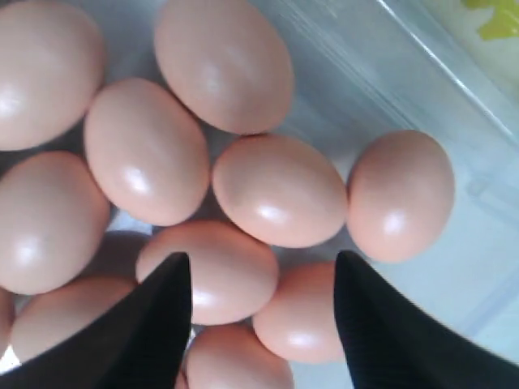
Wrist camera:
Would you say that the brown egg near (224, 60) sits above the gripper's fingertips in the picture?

Yes.

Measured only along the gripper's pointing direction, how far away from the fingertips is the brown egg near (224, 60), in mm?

33 millimetres.

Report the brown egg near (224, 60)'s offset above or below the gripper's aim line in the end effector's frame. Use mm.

62 millimetres up.

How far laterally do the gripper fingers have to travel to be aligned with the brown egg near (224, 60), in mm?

13 millimetres to the left.

